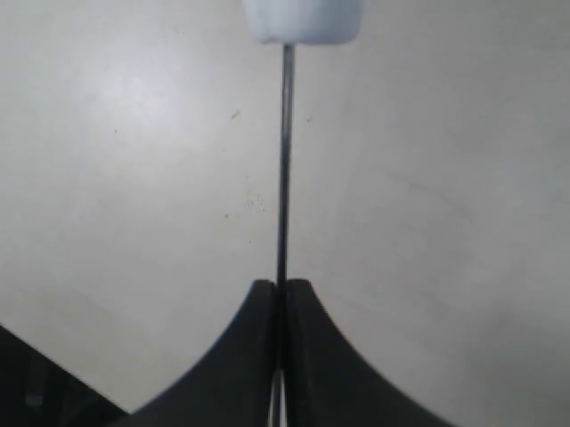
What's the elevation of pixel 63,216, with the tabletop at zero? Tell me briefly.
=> Measured up from the tabletop, pixel 63,216 is at 0.0 in.
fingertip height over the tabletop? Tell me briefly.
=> The tool tip's height over the tabletop is 2.7 in.
